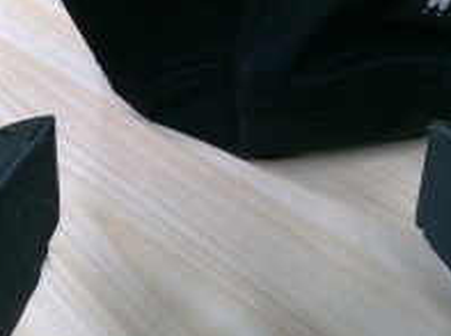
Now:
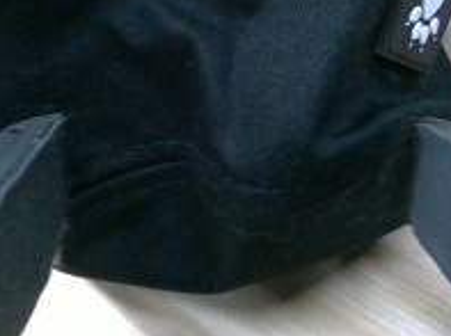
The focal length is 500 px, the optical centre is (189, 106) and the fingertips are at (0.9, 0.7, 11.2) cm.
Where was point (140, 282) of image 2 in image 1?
[193, 134]
